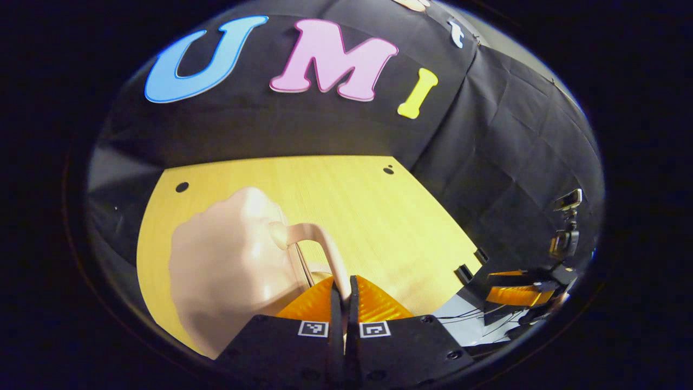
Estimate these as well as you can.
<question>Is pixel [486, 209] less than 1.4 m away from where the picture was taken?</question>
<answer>Yes</answer>
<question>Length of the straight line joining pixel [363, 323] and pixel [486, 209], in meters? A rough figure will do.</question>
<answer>Approximately 1.02 m.</answer>
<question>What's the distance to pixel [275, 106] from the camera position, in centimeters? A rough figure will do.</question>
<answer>About 41 cm from the camera.</answer>
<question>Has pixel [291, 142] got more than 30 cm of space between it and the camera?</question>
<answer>Yes</answer>
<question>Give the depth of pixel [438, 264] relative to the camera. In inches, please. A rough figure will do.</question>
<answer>I'd estimate 17 in.</answer>
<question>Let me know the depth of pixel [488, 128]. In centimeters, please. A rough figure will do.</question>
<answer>Depth: 63 cm.</answer>
